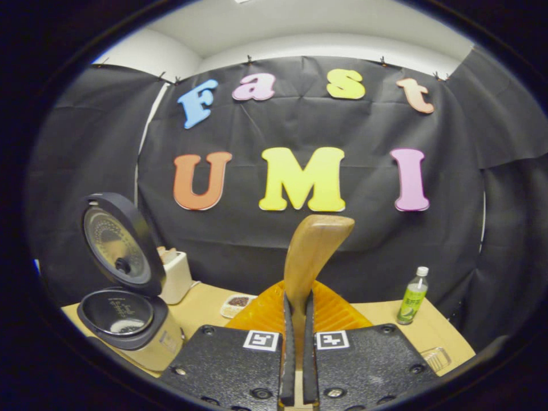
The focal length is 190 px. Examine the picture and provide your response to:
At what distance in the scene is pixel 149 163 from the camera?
812 mm

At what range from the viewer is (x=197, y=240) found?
771 millimetres

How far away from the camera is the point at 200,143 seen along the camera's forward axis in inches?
32.09

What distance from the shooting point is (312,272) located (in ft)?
0.324

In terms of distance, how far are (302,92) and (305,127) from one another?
0.849 ft

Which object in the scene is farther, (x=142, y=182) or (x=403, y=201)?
(x=142, y=182)

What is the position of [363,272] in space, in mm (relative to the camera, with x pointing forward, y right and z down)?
(644, 364, 317)

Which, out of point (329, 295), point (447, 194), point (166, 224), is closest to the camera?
point (329, 295)

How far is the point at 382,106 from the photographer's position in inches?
26.43

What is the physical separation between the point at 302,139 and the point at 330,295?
790 mm

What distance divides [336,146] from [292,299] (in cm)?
77.8

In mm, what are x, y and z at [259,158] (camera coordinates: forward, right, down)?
(796, -68, -236)

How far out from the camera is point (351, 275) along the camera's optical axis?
2.157 ft

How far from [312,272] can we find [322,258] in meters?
0.012

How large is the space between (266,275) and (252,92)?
105.1 centimetres

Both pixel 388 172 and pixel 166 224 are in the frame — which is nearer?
pixel 388 172

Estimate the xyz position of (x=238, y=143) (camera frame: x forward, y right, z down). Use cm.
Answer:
(80.7, -17.3, -32.9)

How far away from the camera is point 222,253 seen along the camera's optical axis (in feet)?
2.504

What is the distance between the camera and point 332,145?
0.745 metres

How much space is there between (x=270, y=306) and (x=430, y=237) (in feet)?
2.664

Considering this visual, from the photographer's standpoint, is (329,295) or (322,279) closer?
(329,295)

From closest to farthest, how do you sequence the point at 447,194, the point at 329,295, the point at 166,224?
the point at 329,295 → the point at 447,194 → the point at 166,224

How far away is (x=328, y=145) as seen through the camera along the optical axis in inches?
29.53
